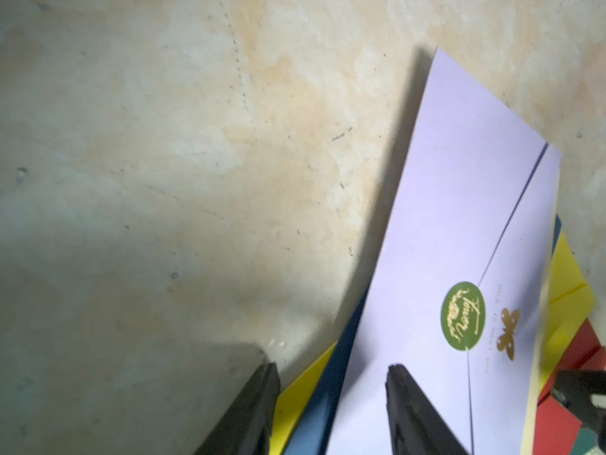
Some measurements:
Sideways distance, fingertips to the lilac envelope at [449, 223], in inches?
Right 2.3 in.
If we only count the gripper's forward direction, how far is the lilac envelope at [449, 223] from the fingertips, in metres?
0.057 m.
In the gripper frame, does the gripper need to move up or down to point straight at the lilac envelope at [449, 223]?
Up.
